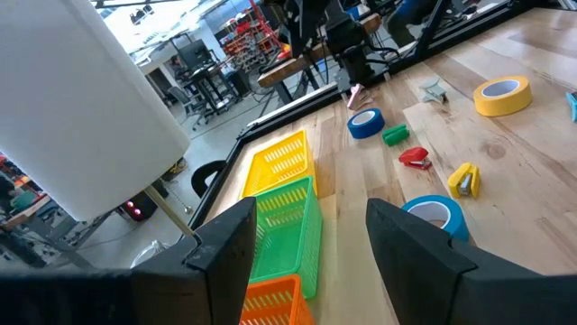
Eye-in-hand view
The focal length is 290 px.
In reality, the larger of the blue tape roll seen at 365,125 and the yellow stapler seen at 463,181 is the blue tape roll.
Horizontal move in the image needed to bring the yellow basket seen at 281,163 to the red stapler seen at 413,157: right.
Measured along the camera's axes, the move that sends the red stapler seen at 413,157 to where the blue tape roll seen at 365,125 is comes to 1.1 inches to the left, 2.3 inches up and 5.1 inches forward.
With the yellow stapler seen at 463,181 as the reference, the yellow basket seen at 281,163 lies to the left in the picture.
